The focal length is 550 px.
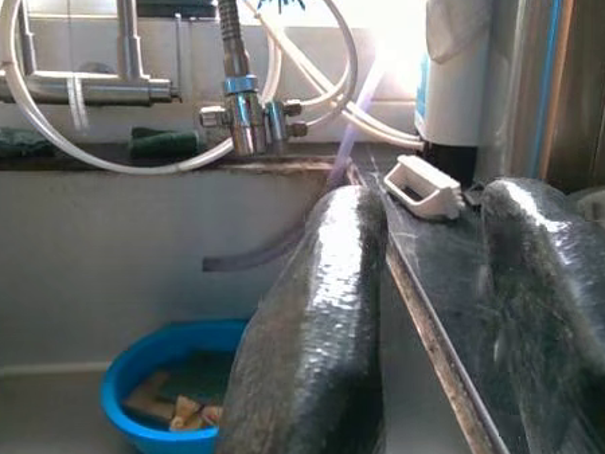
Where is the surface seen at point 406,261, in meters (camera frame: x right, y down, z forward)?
(0.059, 0.019, 0.302)

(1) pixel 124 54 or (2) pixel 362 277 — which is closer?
(2) pixel 362 277

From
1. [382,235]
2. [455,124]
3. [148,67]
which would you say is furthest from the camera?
[148,67]

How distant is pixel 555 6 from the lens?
30.6cm

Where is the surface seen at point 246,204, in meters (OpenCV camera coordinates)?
(-0.054, -0.023, 0.522)

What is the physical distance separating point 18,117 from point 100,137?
0.088 m

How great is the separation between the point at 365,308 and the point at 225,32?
0.323 metres

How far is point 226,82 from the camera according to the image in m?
0.354

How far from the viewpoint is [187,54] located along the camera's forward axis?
0.515 metres

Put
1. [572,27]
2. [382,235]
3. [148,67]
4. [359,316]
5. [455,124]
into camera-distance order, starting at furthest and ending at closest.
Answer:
[148,67] → [455,124] → [572,27] → [382,235] → [359,316]

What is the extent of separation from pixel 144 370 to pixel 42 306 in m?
0.121

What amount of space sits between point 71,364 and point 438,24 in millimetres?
481

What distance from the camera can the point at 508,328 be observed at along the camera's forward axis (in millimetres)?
79

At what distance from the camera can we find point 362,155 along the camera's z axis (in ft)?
1.633

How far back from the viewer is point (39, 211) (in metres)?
0.518

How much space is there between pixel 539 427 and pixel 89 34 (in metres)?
0.556

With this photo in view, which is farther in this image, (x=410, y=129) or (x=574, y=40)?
(x=410, y=129)

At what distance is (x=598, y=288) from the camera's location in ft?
0.200

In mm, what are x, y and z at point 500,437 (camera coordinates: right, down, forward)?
(65, 69, 176)

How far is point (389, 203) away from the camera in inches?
15.18

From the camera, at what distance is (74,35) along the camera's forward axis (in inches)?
20.60

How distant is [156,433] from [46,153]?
273 mm
